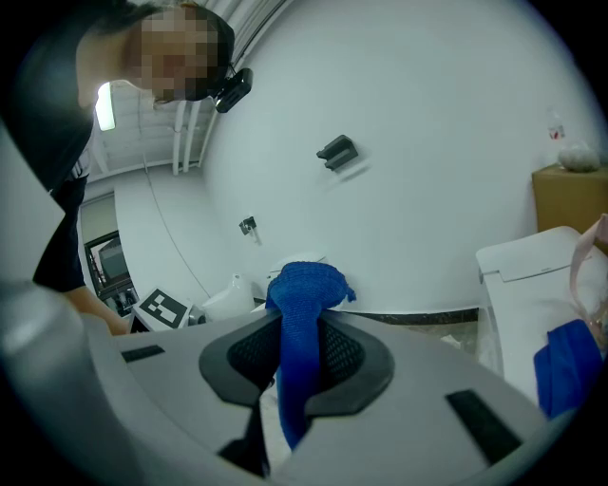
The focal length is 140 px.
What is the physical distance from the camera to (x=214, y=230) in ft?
6.918

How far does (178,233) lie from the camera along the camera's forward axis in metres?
1.736

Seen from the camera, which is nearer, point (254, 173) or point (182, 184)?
point (254, 173)

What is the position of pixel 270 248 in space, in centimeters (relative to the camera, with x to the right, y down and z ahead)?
(-30.3, 9.1, 137.5)

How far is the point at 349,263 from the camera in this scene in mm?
851

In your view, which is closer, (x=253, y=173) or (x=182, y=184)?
(x=253, y=173)

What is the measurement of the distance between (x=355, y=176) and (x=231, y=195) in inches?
57.98

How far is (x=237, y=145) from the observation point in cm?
124.4

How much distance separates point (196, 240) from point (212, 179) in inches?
37.53

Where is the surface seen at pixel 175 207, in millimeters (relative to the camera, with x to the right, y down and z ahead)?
(-1940, -485, 1767)

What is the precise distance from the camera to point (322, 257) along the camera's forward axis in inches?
28.90

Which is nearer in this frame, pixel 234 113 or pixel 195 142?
pixel 234 113

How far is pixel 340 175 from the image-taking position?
71.5 cm

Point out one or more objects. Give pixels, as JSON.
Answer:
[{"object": "bunched blue cloth", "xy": [302, 286]}]

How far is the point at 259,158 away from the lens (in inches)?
42.64

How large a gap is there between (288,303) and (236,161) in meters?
1.653

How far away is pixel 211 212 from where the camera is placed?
7.014 feet

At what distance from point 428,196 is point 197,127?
8.203 ft
